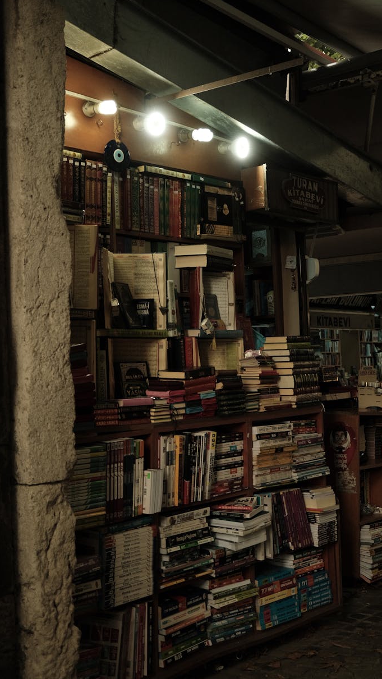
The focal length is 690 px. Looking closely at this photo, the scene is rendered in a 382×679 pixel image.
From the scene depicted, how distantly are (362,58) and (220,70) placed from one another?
5.07 feet

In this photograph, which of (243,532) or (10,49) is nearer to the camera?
(10,49)

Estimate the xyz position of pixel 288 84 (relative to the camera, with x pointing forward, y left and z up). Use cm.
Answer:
(590, -84, 219)

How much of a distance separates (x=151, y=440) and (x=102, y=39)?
2153 millimetres

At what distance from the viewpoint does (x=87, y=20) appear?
3.56m

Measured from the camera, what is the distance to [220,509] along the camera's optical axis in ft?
13.1

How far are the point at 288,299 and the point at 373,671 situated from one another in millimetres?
3124

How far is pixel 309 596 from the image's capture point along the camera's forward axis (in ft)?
15.0

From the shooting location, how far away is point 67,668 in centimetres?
251

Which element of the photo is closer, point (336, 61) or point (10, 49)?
point (10, 49)

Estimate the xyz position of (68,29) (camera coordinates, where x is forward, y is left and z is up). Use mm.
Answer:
(3546, 637, 1606)

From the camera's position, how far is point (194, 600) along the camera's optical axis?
3822 millimetres

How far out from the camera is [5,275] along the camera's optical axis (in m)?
2.49

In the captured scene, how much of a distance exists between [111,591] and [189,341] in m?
1.67

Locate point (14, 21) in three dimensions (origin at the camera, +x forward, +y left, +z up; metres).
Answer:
(2.44, 0.63, 1.14)

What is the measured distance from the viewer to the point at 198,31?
5.03 metres

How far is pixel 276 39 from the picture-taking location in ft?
14.8

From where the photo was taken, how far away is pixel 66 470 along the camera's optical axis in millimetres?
2558

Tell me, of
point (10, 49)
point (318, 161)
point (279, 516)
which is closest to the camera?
point (10, 49)

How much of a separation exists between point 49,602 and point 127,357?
1.98m

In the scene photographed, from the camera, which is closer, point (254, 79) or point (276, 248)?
point (254, 79)

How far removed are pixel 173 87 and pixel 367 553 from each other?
3667mm

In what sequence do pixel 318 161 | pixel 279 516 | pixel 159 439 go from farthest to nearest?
pixel 318 161 → pixel 279 516 → pixel 159 439
